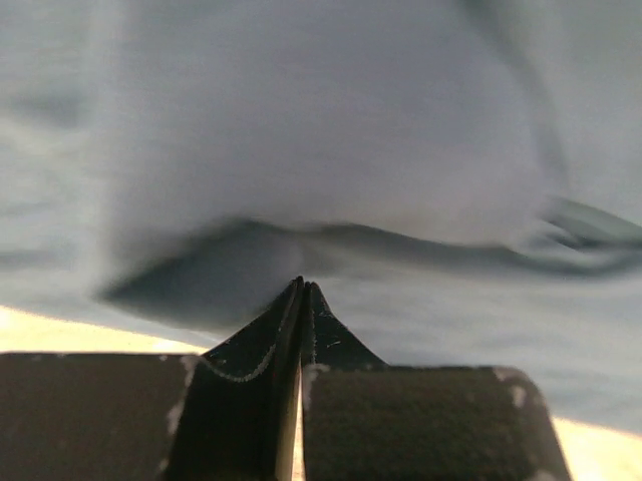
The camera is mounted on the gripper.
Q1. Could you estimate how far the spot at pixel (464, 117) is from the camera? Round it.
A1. 0.13 meters.

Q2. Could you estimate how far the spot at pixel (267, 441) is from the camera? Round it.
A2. 0.06 meters.

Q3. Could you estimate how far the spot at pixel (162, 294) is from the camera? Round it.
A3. 0.17 meters.

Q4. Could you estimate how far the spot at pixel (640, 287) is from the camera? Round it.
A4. 0.17 meters.

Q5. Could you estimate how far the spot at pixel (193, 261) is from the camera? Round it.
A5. 0.16 meters.

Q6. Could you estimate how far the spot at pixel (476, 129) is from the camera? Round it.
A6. 0.13 meters.

